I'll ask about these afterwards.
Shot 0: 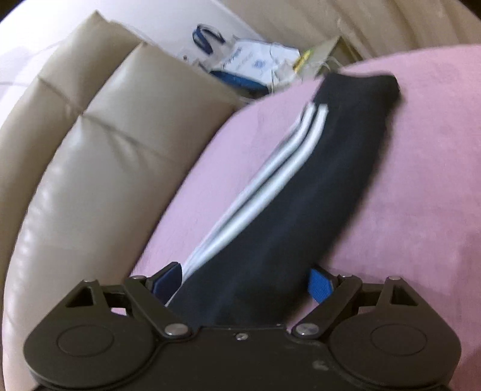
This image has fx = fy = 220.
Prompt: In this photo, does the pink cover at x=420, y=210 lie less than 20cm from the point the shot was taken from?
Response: Yes

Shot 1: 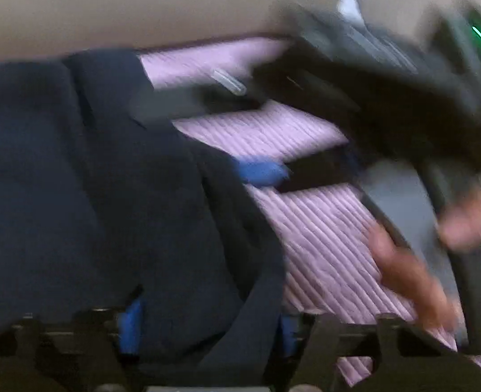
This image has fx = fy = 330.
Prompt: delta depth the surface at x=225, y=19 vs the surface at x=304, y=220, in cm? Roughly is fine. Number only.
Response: 20

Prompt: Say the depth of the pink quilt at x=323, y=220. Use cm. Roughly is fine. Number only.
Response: 34

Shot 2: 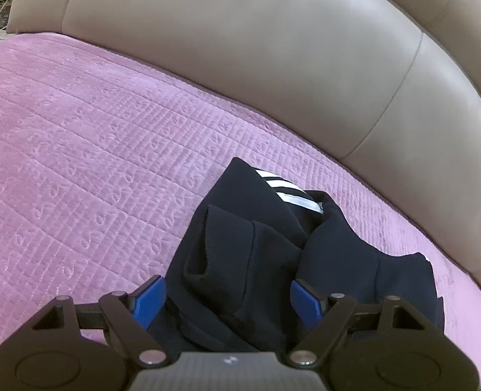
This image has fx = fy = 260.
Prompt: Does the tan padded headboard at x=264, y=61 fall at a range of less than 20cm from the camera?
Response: No

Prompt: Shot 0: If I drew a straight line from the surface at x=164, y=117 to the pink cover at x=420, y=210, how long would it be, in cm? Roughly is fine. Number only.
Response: 51

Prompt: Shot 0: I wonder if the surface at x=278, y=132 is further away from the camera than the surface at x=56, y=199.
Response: No

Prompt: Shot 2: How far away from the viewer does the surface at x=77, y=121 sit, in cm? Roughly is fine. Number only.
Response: 29

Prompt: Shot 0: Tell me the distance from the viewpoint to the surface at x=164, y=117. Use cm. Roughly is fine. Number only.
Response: 46

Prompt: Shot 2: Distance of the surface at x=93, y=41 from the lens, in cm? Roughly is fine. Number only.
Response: 43

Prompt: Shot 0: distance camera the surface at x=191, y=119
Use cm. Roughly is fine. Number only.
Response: 48

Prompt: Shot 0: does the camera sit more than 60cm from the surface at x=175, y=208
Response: No

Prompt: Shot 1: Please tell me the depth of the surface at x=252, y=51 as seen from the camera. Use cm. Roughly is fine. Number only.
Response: 57

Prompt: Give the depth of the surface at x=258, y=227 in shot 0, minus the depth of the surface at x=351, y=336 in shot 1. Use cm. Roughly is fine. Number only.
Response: 10

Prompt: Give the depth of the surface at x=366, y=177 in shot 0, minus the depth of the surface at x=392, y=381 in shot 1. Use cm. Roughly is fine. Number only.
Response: 8

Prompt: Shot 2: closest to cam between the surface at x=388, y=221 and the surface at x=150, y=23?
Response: surface at x=150, y=23

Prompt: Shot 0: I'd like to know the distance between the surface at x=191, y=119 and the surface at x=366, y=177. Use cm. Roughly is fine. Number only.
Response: 45

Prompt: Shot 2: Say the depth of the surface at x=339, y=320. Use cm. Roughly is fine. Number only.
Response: 7

